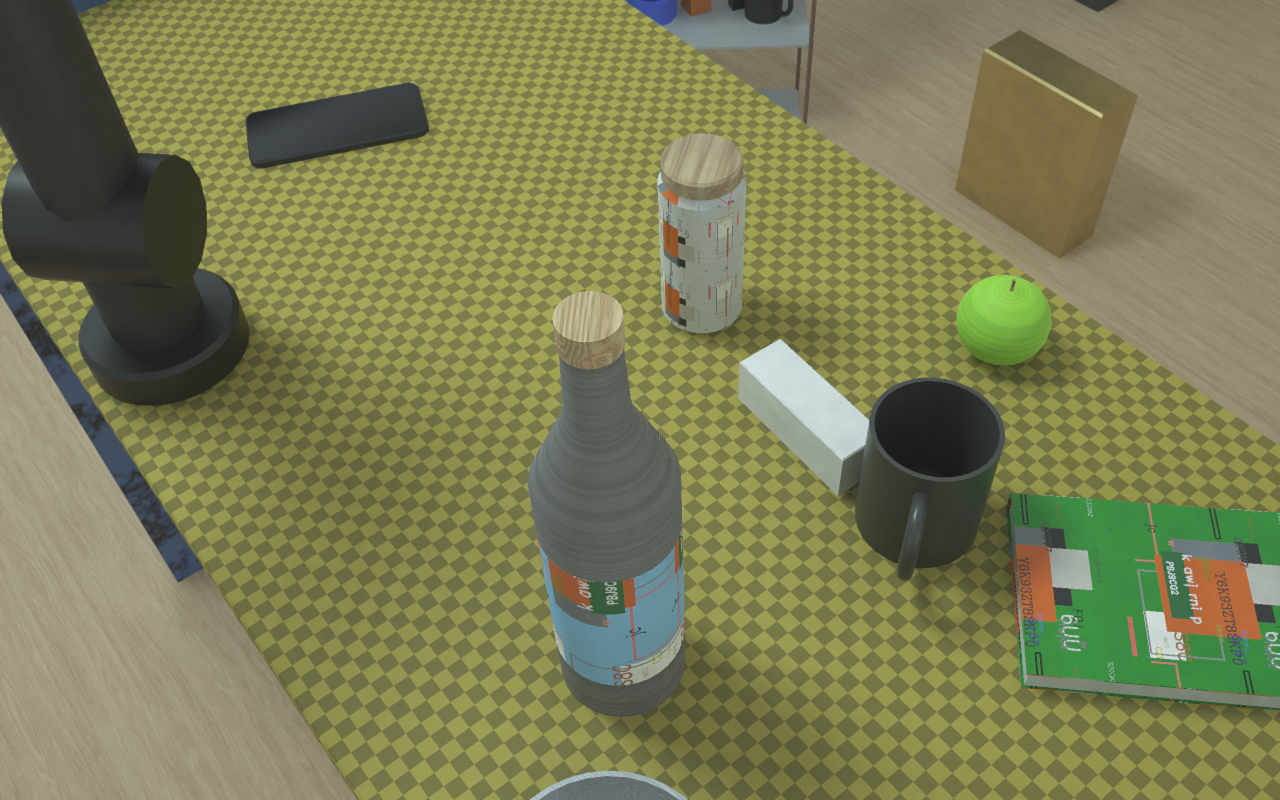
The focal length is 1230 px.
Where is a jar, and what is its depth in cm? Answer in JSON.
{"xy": [701, 232], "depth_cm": 84.0}
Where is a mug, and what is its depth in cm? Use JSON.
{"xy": [933, 446], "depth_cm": 81.1}
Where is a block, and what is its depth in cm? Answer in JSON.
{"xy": [805, 414], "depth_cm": 81.8}
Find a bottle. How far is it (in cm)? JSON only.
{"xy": [609, 523], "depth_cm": 58.1}
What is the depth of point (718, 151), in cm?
83.2
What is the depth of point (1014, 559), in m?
0.784
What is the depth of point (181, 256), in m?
0.838
